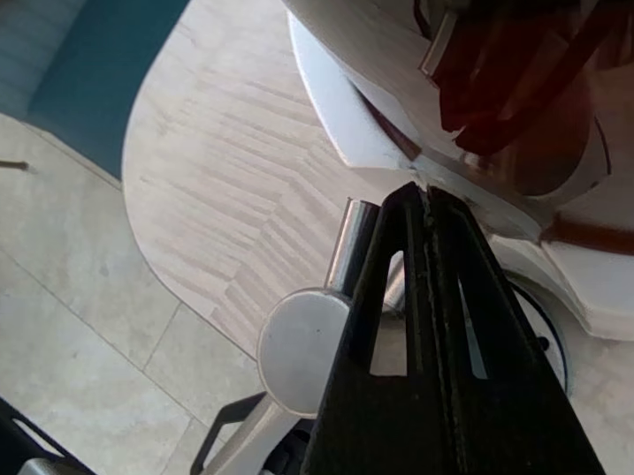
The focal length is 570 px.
- how far away is the point at column 149, row 176 from the camera in this shot
(A) 0.12 meters
(B) 0.19 meters
(C) 0.31 meters
(D) 0.49 meters
- (D)
- From the camera, how far is the point at column 112, row 180?
(A) 2.77 meters
(B) 1.52 meters
- (B)
- From the camera's point of view, is the point at column 176, row 276 or the point at column 124, row 401 farther away?
(A) the point at column 124, row 401
(B) the point at column 176, row 276
- (A)
